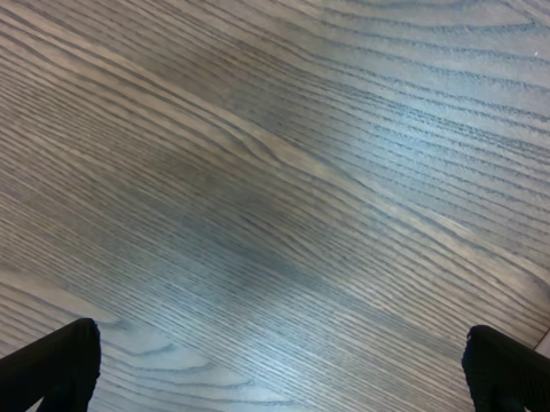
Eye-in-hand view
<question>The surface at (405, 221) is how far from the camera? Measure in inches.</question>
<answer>9.2</answer>
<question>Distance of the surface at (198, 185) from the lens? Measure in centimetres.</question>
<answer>24.0</answer>
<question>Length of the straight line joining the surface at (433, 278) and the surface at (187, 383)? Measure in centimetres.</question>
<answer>18.8</answer>
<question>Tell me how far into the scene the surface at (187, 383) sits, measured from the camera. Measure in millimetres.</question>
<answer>270</answer>
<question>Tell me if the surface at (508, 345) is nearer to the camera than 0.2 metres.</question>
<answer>yes</answer>
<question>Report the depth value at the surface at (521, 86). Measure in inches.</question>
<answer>8.3</answer>
